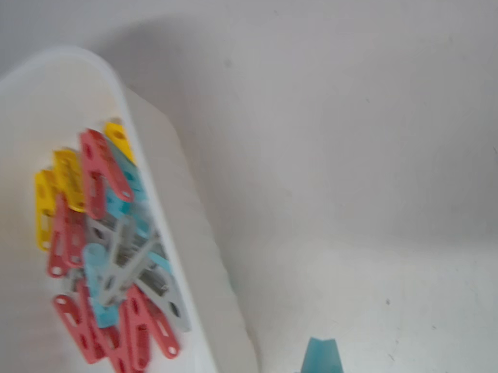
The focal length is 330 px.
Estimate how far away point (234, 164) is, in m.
0.212
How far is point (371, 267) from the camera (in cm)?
19.2
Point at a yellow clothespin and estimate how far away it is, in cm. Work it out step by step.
Location: (69, 180)
Edge pixels: (64, 149), (74, 210)
Span in pixels = √((74 − 64)² + (210 − 149)²) = 62 px
Physical span ≈ 4.5 cm
Distance = focal length × physical span ÷ span in pixels = 330 × 4.5 ÷ 62 = 24.0 cm
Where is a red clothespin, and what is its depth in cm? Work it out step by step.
Location: (146, 316)
Edge pixels: (125, 300), (177, 354)
Span in pixels = √((177 − 125)² + (354 − 300)²) = 75 px
Physical span ≈ 4.7 cm
Distance = focal length × physical span ÷ span in pixels = 330 × 4.7 ÷ 75 = 20.7 cm
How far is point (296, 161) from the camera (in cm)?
20.4
